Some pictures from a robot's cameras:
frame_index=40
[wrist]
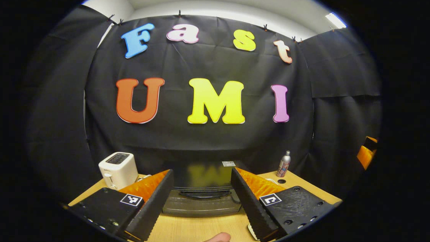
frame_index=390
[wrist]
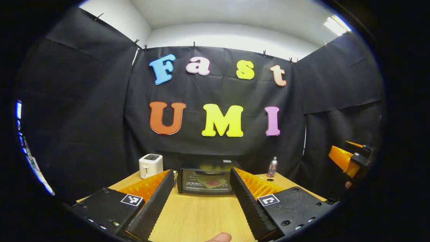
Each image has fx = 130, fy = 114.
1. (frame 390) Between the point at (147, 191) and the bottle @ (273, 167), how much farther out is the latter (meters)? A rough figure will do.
~0.67 metres
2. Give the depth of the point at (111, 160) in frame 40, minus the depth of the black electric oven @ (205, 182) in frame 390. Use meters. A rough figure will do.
-0.17 metres
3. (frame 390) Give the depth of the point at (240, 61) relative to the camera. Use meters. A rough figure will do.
~1.07 metres
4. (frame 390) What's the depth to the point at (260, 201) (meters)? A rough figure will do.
~0.07 metres
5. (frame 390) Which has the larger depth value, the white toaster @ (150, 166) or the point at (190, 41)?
The point at (190, 41)
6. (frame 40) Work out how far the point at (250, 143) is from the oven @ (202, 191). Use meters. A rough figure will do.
~0.53 metres
